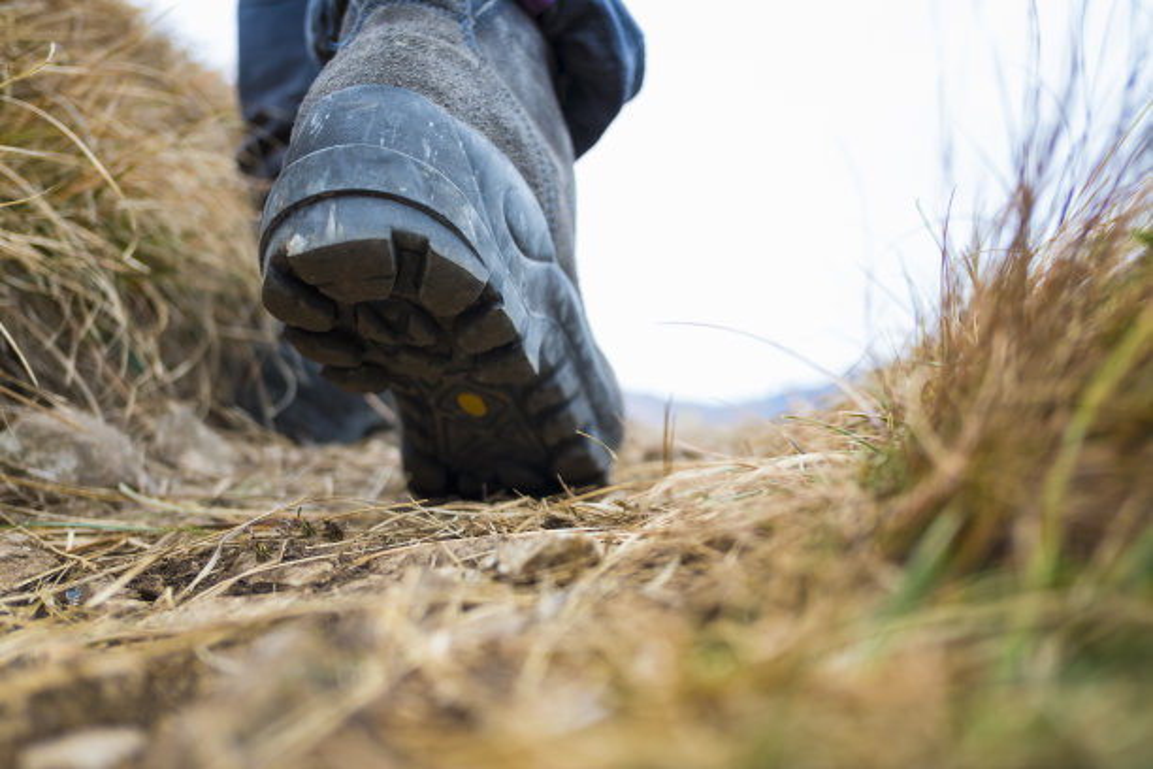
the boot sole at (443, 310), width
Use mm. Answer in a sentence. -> The span of the boot sole at (443, 310) from edge to edge is 111mm.
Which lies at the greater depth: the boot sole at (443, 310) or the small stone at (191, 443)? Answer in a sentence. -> Of the boot sole at (443, 310) and the small stone at (191, 443), the one farther from the camera is the small stone.
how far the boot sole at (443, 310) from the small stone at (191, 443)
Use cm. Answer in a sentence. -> Measured point to point, the boot sole at (443, 310) and the small stone at (191, 443) are 30.5cm apart.
